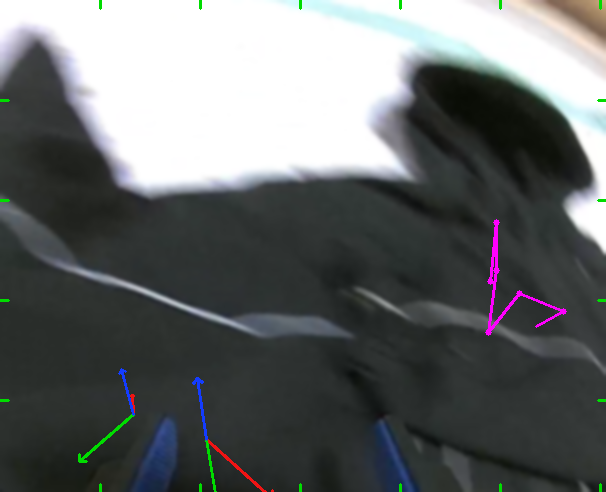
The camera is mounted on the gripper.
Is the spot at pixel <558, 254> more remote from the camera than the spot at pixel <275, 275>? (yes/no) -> yes
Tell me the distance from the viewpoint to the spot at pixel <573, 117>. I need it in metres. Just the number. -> 0.79
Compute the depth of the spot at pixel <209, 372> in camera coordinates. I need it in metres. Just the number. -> 0.18
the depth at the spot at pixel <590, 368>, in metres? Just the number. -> 0.25
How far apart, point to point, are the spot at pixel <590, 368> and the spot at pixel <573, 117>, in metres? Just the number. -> 0.77
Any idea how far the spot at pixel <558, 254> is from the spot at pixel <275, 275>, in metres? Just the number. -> 0.28
